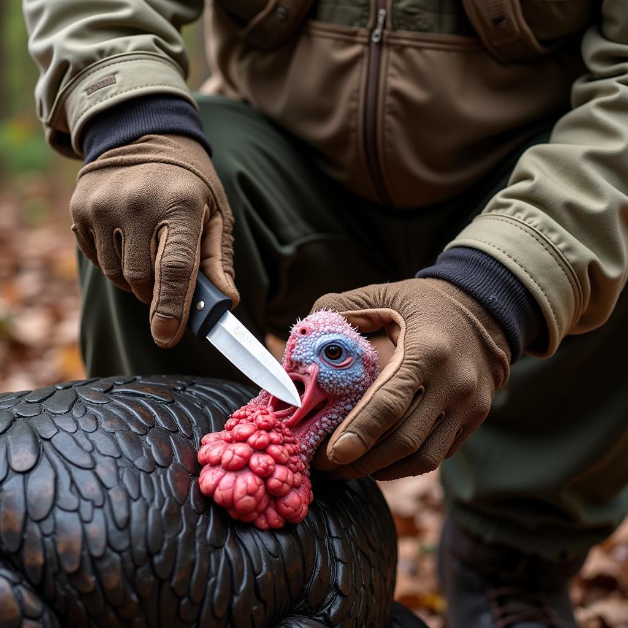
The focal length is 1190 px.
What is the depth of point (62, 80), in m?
1.09
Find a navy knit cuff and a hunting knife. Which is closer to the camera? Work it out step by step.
Navy knit cuff: at (141, 124), depth ≈ 104.4 cm
Hunting knife: at (237, 341), depth ≈ 94.2 cm
Depths: 94.2 < 104.4
Answer: hunting knife
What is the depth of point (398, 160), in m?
1.19
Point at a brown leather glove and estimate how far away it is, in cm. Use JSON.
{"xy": [157, 225], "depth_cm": 97.7}
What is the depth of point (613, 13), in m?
1.09
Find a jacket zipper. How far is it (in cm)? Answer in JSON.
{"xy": [373, 103], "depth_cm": 116.3}
